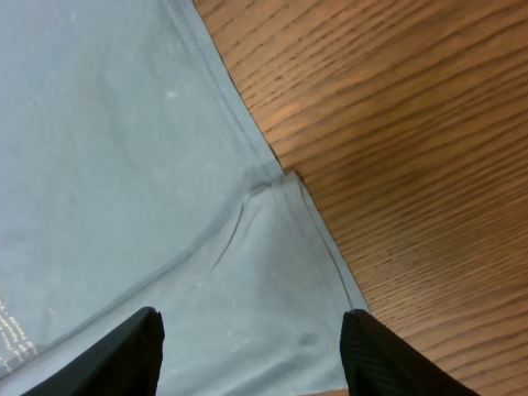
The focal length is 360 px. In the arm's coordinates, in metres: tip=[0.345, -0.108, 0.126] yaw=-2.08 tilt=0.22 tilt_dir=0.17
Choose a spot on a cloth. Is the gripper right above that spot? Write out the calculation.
Cloth: at (103, 202)
Where the gripper would land: (281, 198)
Offset right in the picture ≈ -0.122 m
Offset up in the picture ≈ -0.009 m
Picture right, in the arm's axes = (cos(yaw), sin(yaw)) = (cos(-2.08), sin(-2.08)) = (-0.487, -0.873)
Picture up, in the arm's axes = (-sin(yaw), cos(yaw)) = (0.873, -0.487)
Move = offset right * picture right + offset up * picture up = -0.122 * (-0.487, -0.873) + (-0.009) * (0.873, -0.487) = (0.052, 0.111) m
Target = tip + move = (0.345, -0.108) + (0.052, 0.111) = (0.397, 0.003) m
Distance to move = sqrt(0.052^2 + 0.111^2) = 0.123 m
Lined up (within 0.02 m)? 0.123 >= 0.02, so no
